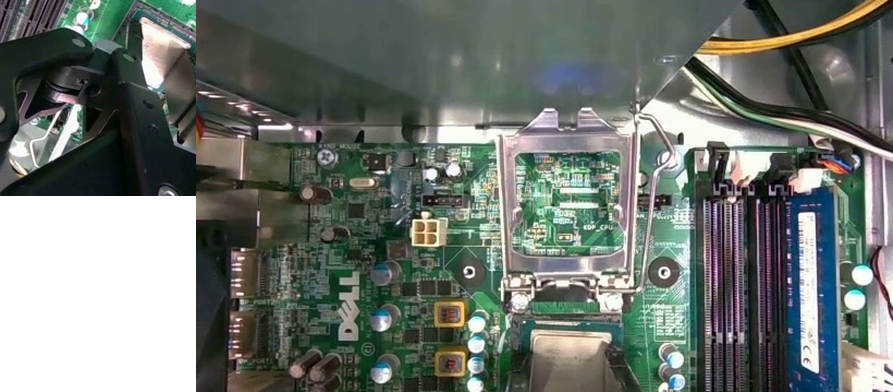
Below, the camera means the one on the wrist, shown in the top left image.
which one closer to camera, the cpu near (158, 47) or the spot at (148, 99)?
The nearer one is the spot at (148, 99).

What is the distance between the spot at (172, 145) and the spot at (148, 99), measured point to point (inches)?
That's roughly 0.7 inches.

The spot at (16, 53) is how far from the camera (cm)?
The camera is 9.2 centimeters from the spot at (16, 53).

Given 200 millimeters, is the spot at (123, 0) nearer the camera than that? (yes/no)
yes

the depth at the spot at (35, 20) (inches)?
It's 6.0 inches away.

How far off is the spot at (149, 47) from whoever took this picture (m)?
I'd say 0.151 meters.

